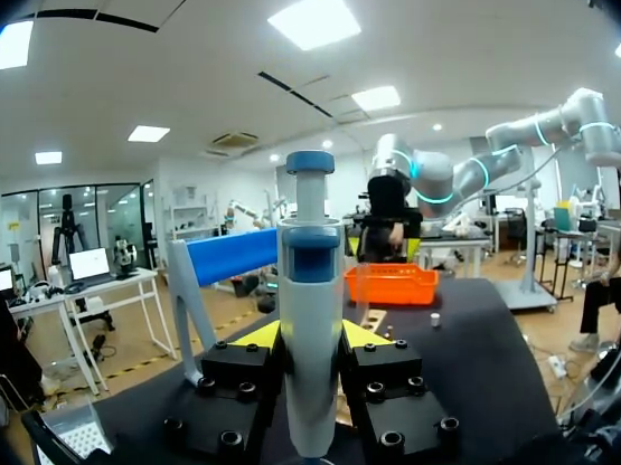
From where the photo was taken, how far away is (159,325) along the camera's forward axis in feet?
7.008

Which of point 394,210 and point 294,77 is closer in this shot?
point 394,210

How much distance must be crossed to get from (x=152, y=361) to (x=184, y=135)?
3474mm

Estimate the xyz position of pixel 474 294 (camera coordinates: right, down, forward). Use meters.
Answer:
(0.525, 0.197, 0.609)

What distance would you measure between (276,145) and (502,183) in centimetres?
511.5

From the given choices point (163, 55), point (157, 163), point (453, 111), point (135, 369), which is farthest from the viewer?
point (157, 163)

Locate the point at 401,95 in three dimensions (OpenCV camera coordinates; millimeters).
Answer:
(1291, -1953, 2804)

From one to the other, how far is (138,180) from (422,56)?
6169 mm

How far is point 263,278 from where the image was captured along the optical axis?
334.4 cm

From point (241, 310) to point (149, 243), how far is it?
3889mm

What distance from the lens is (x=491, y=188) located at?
13.754 ft

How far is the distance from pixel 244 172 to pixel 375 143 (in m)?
3.358

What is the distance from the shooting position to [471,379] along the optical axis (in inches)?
10.81

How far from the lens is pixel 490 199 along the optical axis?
403.0 centimetres

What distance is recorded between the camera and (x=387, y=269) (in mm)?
798

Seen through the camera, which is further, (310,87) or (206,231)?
(206,231)

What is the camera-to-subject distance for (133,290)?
3.253 metres

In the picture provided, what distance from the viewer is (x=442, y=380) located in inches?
11.75

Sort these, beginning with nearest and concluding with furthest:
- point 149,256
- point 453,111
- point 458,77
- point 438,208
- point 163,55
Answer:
1. point 438,208
2. point 163,55
3. point 458,77
4. point 453,111
5. point 149,256

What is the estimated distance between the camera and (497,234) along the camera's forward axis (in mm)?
3802

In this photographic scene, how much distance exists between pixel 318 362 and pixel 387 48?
2637mm

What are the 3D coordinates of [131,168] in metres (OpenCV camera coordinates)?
(-4.229, -1.533, 4.303)

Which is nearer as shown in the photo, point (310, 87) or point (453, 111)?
point (310, 87)
